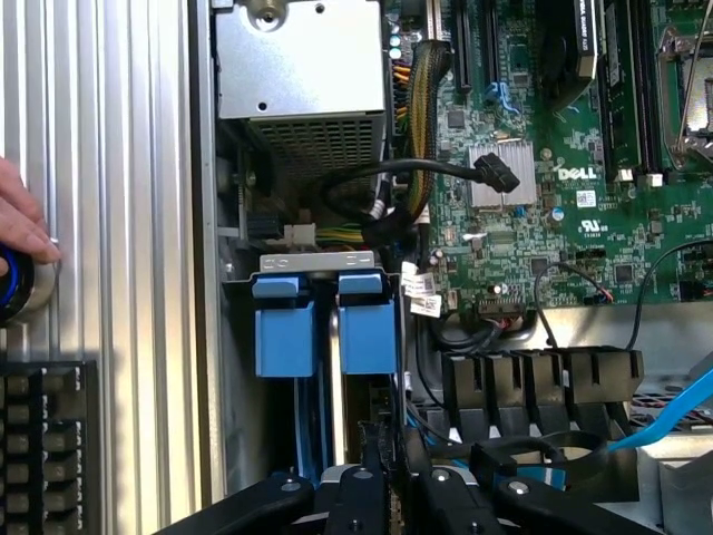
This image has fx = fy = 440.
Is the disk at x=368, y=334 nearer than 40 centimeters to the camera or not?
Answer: yes
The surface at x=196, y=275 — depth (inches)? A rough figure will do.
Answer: around 6 inches
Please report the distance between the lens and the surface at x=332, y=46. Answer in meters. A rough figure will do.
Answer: around 0.16 meters
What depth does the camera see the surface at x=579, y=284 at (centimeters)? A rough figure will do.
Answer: around 30 centimeters
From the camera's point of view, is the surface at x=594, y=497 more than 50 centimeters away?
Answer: no
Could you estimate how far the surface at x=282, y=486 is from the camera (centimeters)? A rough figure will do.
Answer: around 10 centimeters
